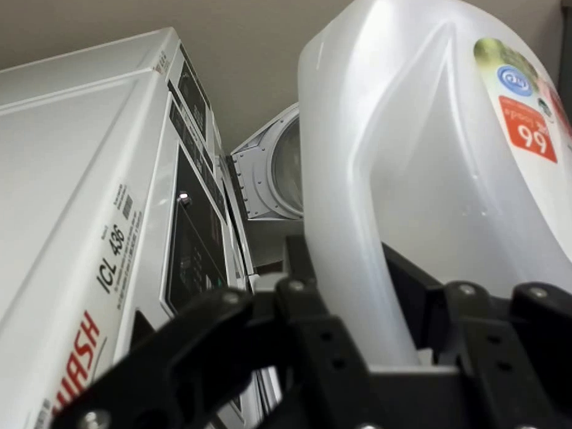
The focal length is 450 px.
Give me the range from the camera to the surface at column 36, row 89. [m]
It's 0.810 meters away.
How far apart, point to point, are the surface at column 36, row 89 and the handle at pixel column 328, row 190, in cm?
About 83.8 centimeters apart.
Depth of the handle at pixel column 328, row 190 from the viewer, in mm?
The camera is 160 millimeters from the handle at pixel column 328, row 190.
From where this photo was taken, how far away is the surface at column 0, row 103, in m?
It's 0.750 meters away.
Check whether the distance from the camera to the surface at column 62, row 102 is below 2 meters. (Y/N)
Y
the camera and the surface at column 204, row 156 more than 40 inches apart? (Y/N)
N
